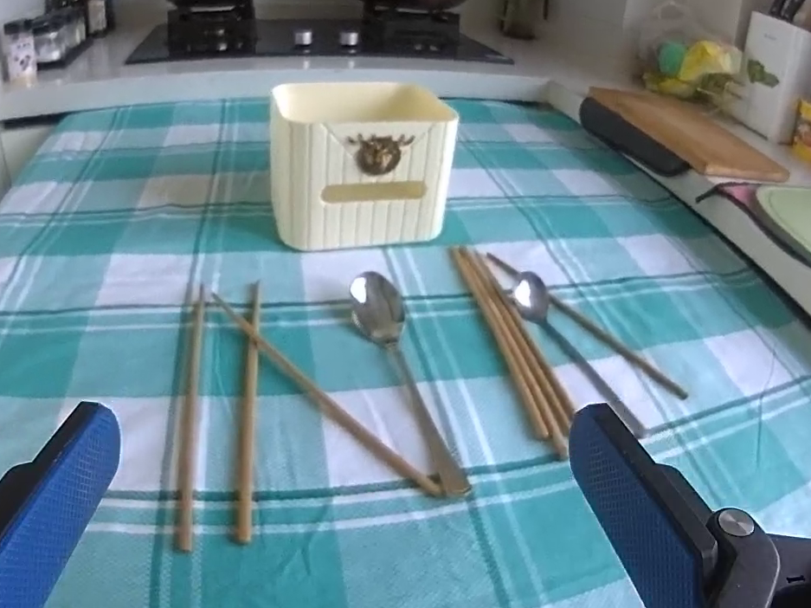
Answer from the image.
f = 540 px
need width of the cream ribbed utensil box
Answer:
~15.9 cm
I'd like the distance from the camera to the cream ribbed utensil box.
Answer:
~44.0 cm
